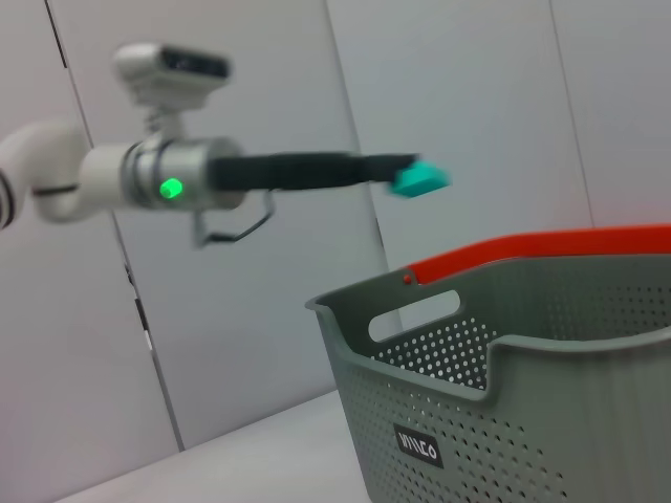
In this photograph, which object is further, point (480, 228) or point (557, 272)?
point (480, 228)

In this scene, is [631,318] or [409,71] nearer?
[631,318]

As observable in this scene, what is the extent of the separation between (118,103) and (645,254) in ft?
2.103

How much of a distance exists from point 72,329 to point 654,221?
0.674 meters

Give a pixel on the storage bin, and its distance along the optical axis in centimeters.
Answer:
(525, 366), 32.0 centimeters

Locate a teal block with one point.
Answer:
[420,178]

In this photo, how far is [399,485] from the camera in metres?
0.502

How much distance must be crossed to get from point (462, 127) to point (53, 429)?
0.626 m

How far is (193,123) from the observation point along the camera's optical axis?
858 millimetres

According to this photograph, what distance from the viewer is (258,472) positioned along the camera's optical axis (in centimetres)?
73.3

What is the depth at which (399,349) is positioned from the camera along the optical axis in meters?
0.645

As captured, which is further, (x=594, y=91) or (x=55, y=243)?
(x=55, y=243)

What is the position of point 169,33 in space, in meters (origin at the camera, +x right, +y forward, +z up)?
(-0.228, 0.845, 0.292)

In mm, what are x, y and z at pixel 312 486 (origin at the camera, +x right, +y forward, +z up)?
(-30, 666, -243)

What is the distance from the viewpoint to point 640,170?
573 millimetres

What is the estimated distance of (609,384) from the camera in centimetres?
29.2

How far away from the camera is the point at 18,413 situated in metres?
0.786

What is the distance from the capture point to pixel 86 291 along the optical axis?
813 millimetres

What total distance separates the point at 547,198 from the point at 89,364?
1.944 ft
